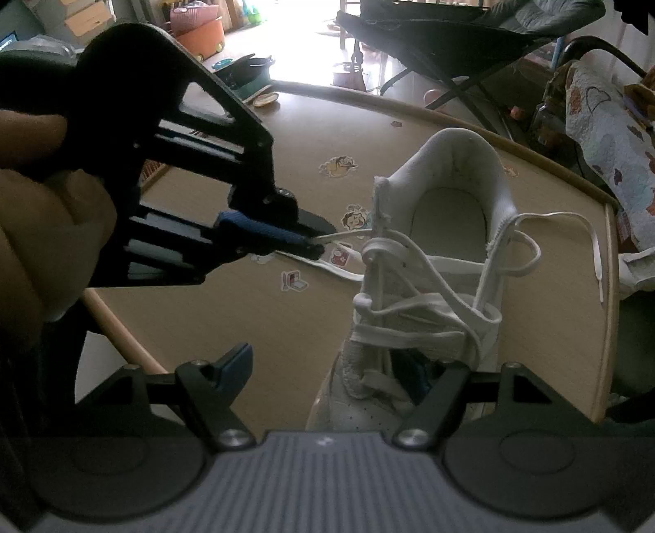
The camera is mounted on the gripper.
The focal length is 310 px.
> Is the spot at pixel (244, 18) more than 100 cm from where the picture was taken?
yes
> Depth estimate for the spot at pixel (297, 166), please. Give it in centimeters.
27.7
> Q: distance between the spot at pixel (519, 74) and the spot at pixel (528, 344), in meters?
1.392
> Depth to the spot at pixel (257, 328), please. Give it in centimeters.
19.3
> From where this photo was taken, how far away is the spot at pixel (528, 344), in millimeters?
170
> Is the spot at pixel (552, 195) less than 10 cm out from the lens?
no
